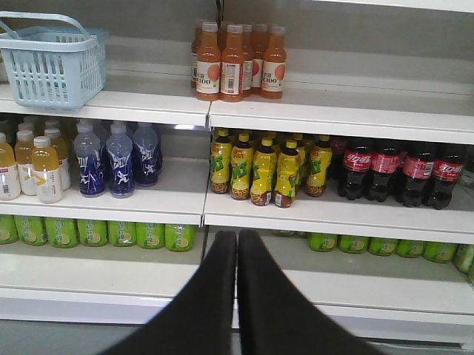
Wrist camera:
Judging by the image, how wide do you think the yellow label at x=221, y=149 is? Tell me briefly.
5.6cm or so.
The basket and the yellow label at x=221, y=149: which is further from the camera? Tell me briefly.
The yellow label is deeper.
